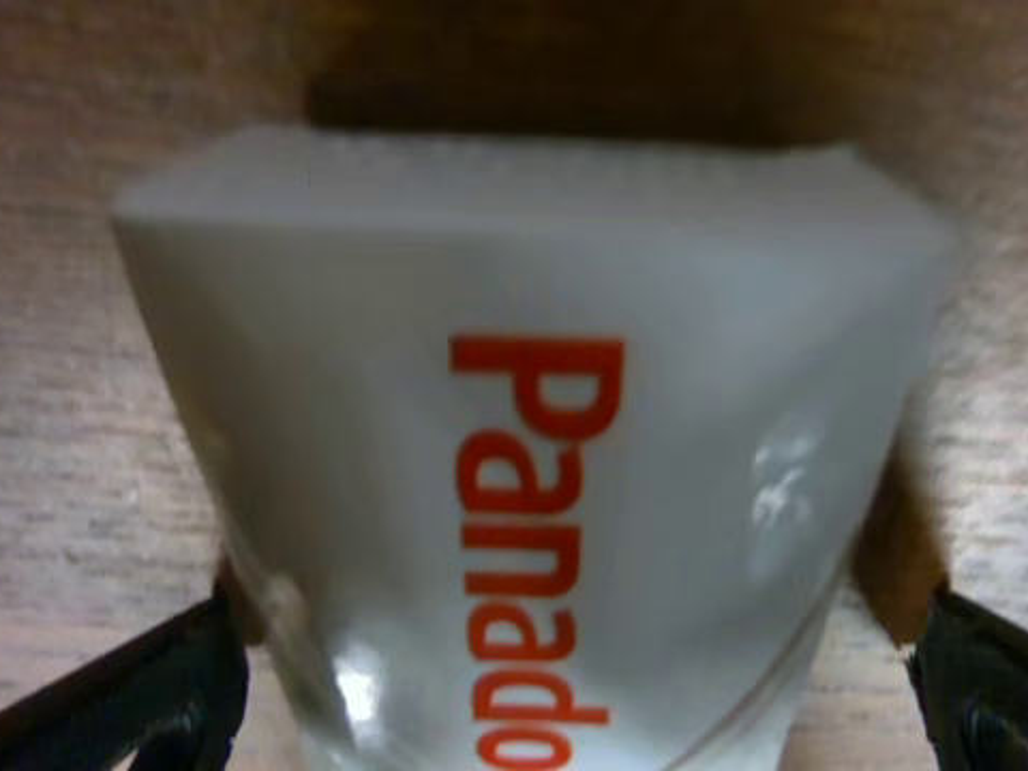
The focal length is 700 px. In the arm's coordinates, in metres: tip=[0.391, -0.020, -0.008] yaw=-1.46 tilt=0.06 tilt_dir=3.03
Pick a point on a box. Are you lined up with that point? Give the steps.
Box: pixel (540, 429)
Spot straight below the gripper: (581, 611)
Gap right in the image ≈ -0.001 m
Gap up in the image ≈ 0.050 m
Image right, in the arm's axes = (cos(yaw), sin(yaw)) = (cos(-1.46), sin(-1.46)) = (0.111, -0.994)
Image up, in the arm's axes = (-sin(yaw), cos(yaw)) = (0.994, 0.111)
Move = gap right × image right + gap up × image up = -0.001 × (0.111, -0.994) + 0.050 × (0.994, 0.111) = (0.050, 0.007) m
Goal = tip + move = (0.391, -0.020) + (0.050, 0.007) = (0.441, -0.013) m
Length of the move = √(0.050² + 0.007²) = 0.050 m
Lined up (within 0.02 m)? 0.050 ≥ 0.02, so no
